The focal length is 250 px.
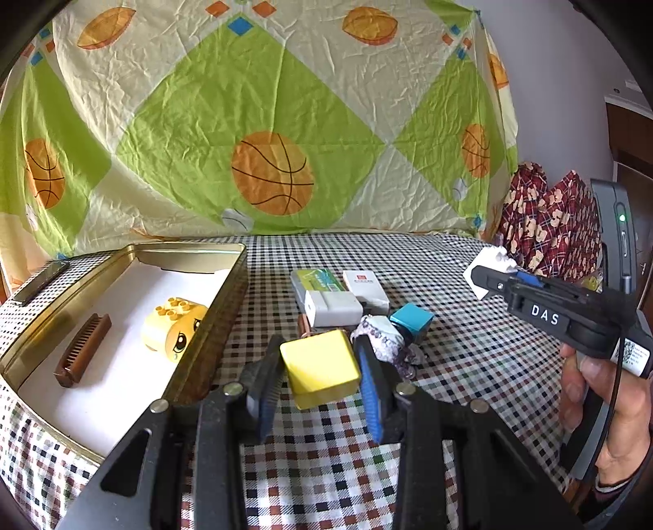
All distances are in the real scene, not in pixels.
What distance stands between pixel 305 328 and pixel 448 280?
0.28 meters

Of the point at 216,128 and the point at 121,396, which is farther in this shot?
the point at 216,128

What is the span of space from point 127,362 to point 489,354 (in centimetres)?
36.3

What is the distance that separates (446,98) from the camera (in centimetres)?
43.8

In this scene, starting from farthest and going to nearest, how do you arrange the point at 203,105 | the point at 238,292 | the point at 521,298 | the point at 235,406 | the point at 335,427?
the point at 203,105 > the point at 238,292 > the point at 335,427 > the point at 521,298 > the point at 235,406

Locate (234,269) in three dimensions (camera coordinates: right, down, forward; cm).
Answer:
(-8.9, -1.0, 24.9)

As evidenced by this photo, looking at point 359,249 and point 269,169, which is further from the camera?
point 359,249

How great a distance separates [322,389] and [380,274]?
307 millimetres

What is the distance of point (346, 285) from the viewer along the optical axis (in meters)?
0.30

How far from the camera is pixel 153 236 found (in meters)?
0.42

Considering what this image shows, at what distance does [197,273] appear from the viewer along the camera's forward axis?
1.065 ft

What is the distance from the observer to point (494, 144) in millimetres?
547

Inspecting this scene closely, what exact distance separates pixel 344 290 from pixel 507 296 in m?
0.17

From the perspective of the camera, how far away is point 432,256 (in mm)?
472

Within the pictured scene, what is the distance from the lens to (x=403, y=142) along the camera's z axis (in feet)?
1.53

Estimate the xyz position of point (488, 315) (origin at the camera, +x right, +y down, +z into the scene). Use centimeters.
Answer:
(23.8, 5.1, 29.0)

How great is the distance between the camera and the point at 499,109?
1.633ft

